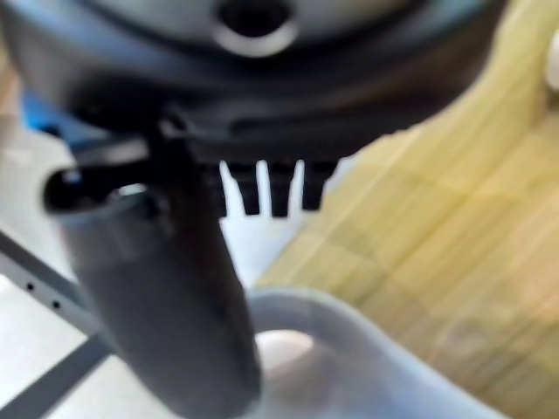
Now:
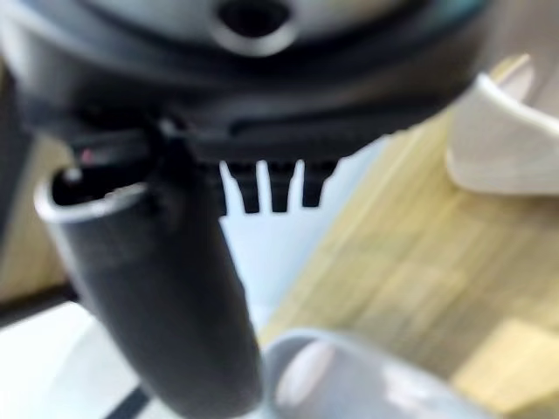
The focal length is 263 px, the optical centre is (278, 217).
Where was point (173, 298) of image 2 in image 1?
on the gripper
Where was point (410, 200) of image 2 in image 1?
[466, 130]
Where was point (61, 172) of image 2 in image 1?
on the gripper
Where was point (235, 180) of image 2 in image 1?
on the gripper
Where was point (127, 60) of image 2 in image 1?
on the gripper
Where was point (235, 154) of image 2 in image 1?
on the gripper
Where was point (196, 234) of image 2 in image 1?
on the gripper
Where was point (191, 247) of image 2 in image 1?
on the gripper
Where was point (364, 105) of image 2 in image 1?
on the gripper
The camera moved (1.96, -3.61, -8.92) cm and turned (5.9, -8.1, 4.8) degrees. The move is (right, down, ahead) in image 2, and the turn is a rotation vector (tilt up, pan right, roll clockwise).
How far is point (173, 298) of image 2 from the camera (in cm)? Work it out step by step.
Same point in image 1: it moves with the camera, so can't triangulate
Depth: about 7.5 cm
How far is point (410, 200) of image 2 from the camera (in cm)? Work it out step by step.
Same point in image 1: (466, 130)
Lens distortion: small
With the camera's turn undone = (466, 130) rotated by (-5.9, 8.1, -4.8) degrees = (513, 133)
Parallax in x = 513 - 410 = 103 px
Pixels from centre = 513 - 278 = 235 px
Depth = (focal length * move right - pixels from centre * move ahead) / parallax = (263 * 1.96 - 235 * (-8.92)) / 103 = (515.48 - (-2096.2)) / 103 = 2611.68 / 103 = 25.4 cm
